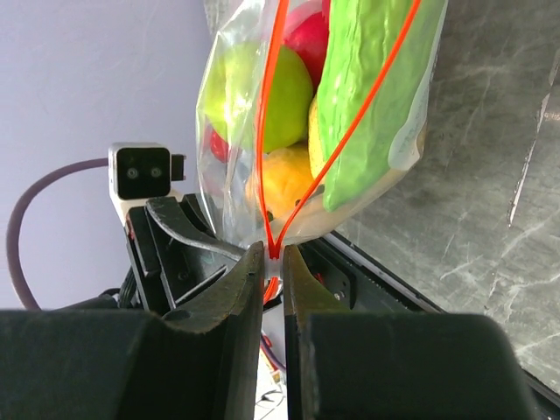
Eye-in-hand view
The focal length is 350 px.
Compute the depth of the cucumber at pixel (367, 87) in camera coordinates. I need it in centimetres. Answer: about 13.7 centimetres
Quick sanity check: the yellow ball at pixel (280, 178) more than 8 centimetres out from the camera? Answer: yep
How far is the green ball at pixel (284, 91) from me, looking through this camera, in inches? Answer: about 7.5 inches
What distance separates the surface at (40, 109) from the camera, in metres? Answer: about 0.504 metres
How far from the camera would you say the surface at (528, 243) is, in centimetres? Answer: about 21.4 centimetres
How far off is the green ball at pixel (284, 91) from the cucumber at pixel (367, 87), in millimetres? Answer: about 66 millimetres
